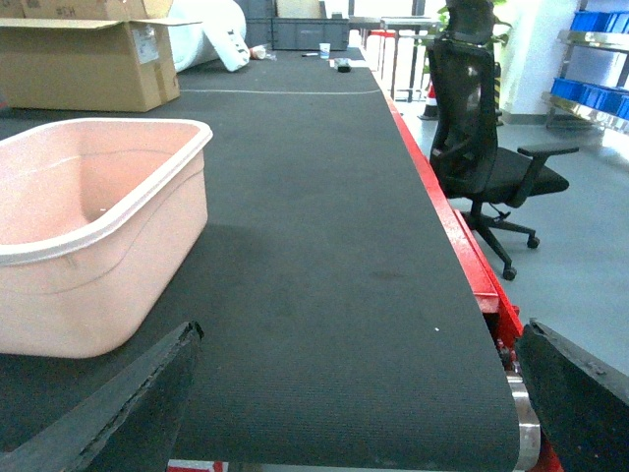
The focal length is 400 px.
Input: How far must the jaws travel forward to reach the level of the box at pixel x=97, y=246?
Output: About 18 centimeters along the axis.
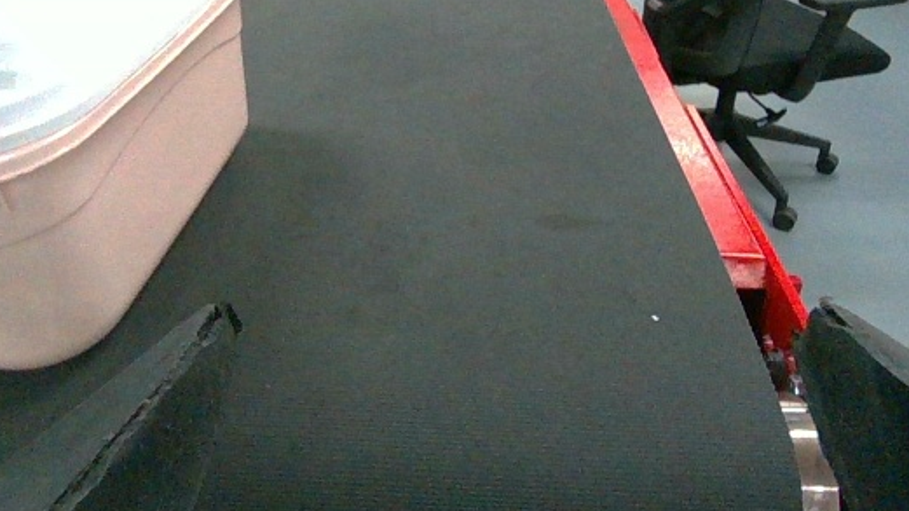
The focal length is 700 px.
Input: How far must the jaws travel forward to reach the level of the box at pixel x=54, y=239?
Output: About 18 centimeters along the axis.
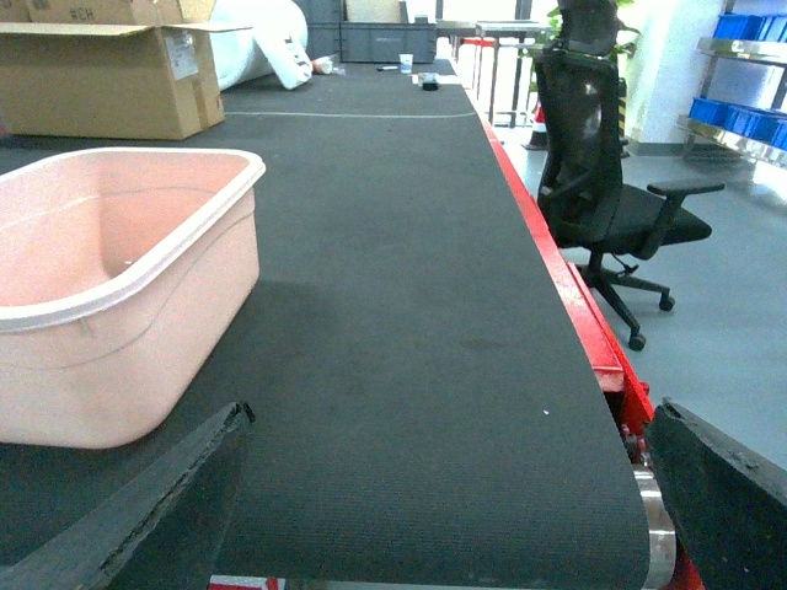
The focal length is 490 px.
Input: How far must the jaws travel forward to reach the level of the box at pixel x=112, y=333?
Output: About 17 centimeters along the axis.
